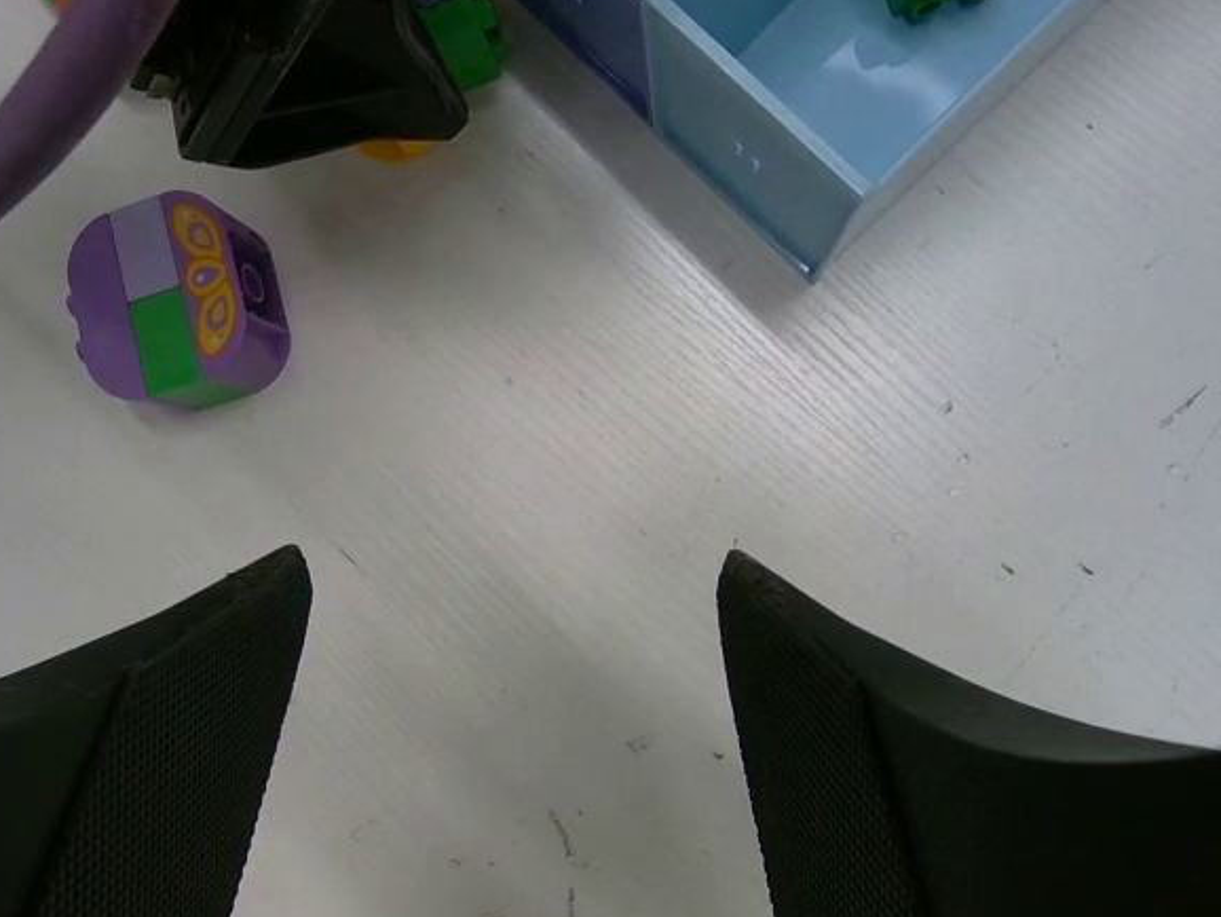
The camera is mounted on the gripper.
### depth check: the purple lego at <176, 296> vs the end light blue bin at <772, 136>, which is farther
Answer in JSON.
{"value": "purple lego"}

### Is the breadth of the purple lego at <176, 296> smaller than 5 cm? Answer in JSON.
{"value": false}

